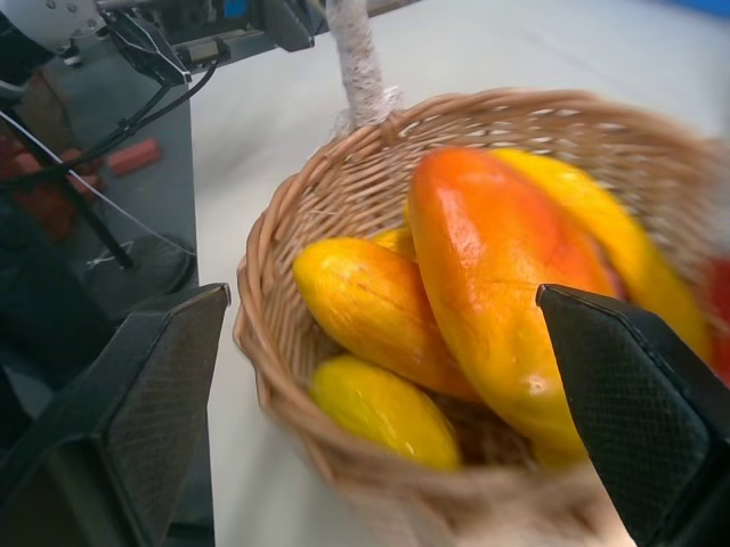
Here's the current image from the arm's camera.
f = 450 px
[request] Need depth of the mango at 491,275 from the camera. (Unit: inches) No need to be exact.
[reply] about 6 inches
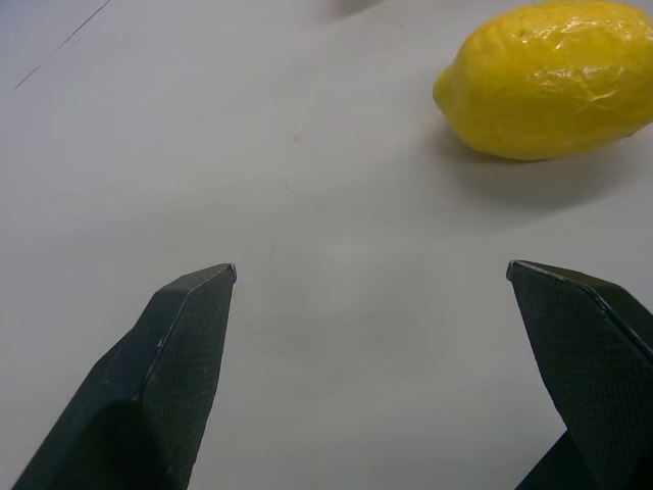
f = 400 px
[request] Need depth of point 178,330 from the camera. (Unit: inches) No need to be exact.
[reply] about 3 inches
